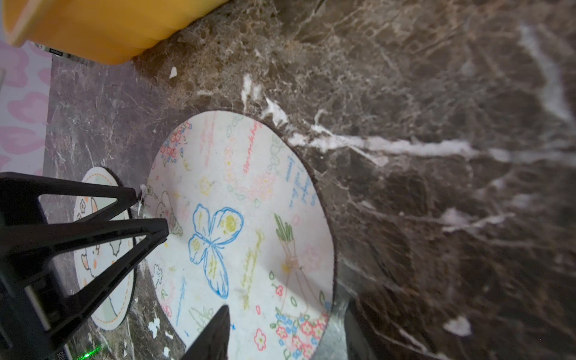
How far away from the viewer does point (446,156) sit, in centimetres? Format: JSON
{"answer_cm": 7.9}
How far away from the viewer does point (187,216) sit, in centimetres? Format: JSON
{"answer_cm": 15.8}
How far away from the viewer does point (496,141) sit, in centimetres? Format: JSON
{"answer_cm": 7.2}
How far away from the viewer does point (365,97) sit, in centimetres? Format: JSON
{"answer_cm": 9.4}
